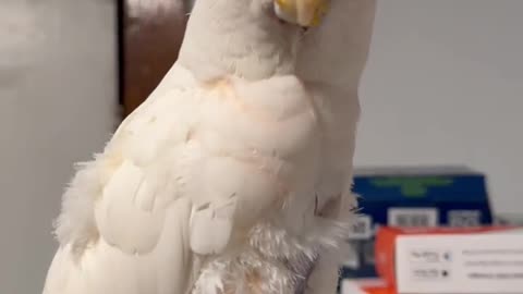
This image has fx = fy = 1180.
- Please report the distance between the lens and the orange box @ (391, 243). I need it in inches. No need to be exact. Just the number.
= 37
